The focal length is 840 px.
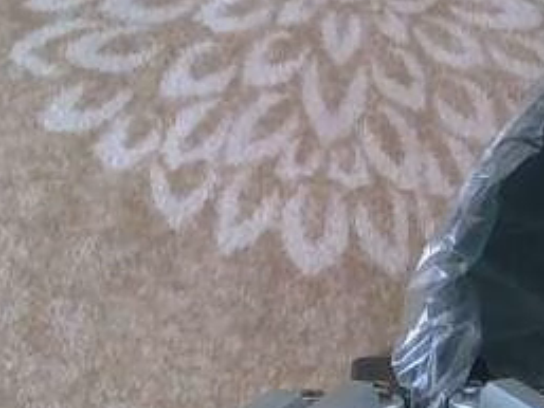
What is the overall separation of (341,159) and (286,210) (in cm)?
5.1

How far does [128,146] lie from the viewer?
0.528 meters

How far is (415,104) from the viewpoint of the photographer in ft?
1.811

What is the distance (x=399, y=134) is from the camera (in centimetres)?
54.1

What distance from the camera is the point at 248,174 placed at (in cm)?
52.4

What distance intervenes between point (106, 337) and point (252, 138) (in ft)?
0.498

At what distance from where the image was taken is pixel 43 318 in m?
0.479

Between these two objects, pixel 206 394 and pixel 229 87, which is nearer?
pixel 206 394

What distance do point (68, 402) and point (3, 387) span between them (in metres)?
0.035

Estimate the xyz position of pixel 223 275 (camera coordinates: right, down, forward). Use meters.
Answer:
(-0.027, 0.042, 0.494)

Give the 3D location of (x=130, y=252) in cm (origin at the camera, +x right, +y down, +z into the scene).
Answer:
(-8.1, 2.8, 49.8)

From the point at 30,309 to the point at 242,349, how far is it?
118 mm

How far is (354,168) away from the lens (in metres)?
0.529

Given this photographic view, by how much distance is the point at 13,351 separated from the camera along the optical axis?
47.0 cm

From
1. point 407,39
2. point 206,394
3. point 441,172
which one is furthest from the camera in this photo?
point 407,39

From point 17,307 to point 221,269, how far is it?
11.2cm

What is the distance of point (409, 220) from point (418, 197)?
1.8 centimetres

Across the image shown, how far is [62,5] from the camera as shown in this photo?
0.573 meters

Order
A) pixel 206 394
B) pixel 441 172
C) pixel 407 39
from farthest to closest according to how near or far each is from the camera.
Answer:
pixel 407 39
pixel 441 172
pixel 206 394

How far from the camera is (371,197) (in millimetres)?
520

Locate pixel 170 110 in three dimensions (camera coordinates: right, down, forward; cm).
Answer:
(-6.3, -6.0, 54.2)
